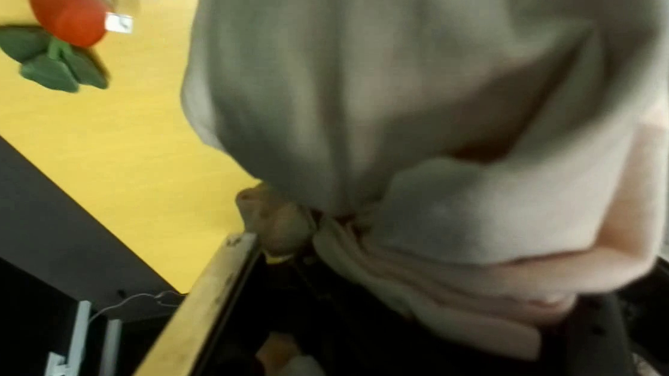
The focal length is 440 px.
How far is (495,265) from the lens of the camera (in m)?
0.089

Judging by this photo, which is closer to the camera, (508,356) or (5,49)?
(508,356)

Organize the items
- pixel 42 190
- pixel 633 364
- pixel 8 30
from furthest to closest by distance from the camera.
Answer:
pixel 42 190
pixel 8 30
pixel 633 364

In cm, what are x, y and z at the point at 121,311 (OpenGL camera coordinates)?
(-149.0, -86.3, -311.3)

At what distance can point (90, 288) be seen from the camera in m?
2.785

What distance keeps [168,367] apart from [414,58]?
0.255ft

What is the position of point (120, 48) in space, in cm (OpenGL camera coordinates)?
(-26.9, 17.7, -56.1)

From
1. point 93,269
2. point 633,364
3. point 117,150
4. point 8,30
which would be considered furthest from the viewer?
point 93,269

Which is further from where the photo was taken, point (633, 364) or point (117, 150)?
point (117, 150)

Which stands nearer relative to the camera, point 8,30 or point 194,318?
point 194,318

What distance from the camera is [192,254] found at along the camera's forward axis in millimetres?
1014

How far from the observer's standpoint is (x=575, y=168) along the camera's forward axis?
8.3 cm

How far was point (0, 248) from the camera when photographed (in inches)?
90.81

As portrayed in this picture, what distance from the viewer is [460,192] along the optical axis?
8.7 cm

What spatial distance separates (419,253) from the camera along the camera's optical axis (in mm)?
94

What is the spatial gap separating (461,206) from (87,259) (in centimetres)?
281.4

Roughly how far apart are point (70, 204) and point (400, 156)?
2.320 metres

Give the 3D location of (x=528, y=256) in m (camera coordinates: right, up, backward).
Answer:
(0.039, -0.014, -0.088)

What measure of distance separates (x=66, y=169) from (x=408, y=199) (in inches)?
30.78

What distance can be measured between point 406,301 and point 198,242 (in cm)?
94.1

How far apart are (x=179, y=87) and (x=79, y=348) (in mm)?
2844

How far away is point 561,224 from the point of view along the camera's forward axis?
0.086m

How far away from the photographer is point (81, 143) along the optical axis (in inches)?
27.03
